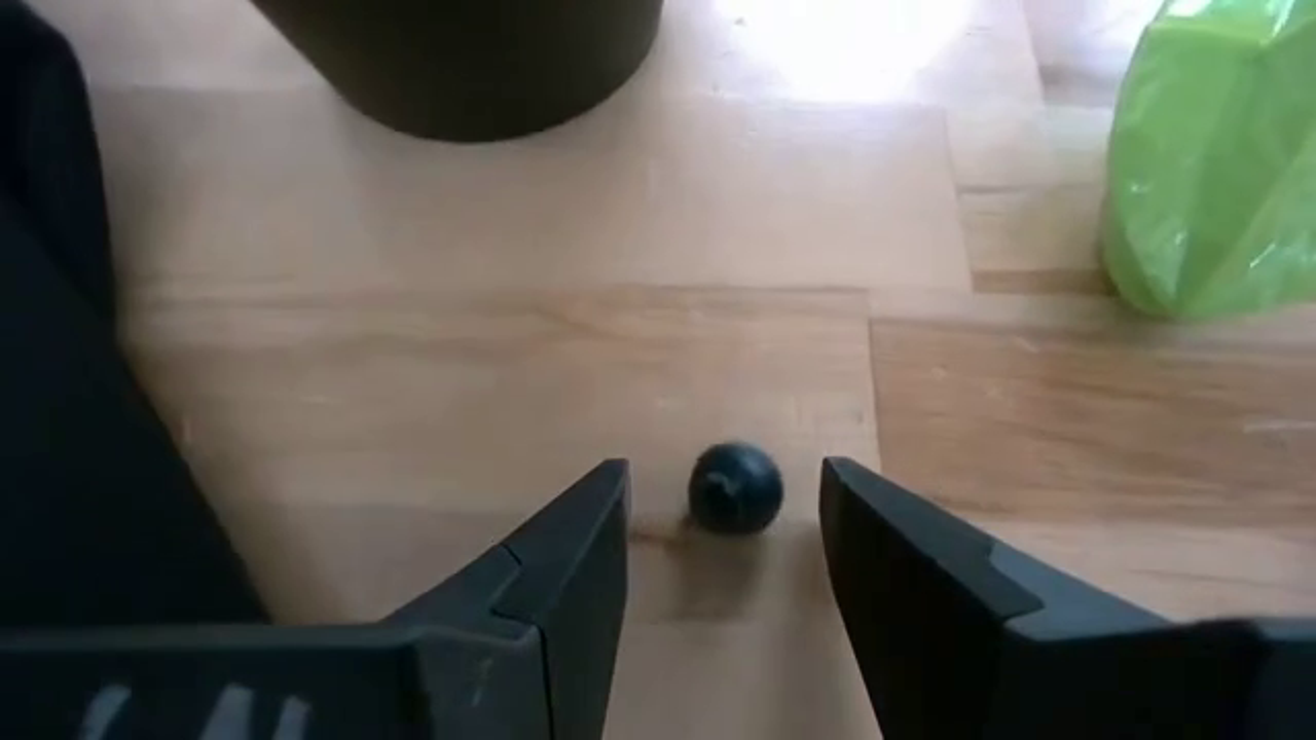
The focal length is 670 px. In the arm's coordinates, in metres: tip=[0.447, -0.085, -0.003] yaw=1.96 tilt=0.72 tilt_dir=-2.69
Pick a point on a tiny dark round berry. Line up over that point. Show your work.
Tiny dark round berry: pixel (733, 486)
Spot straight below the gripper: (734, 484)
Gap right in the picture ≈ -0.001 m
Gap up in the picture ≈ -0.002 m
Picture right, in the arm's axes = (cos(yaw), sin(yaw)) = (cos(1.96), sin(1.96)) = (-0.379, 0.925)
Picture up, in the arm's axes = (-sin(yaw), cos(yaw)) = (-0.925, -0.379)
Move = gap right * picture right + gap up * picture up = -0.001 * (-0.379, 0.925) + (-0.002) * (-0.925, -0.379) = (0.002, 0.000) m
Goal = tip + move = (0.447, -0.085) + (0.002, 0.000) = (0.449, -0.085) m
Length of the move = sqrt(0.002^2 + 0.000^2) = 0.002 m
Lined up before moving (within 0.02 m)? 0.002 < 0.02, so yes
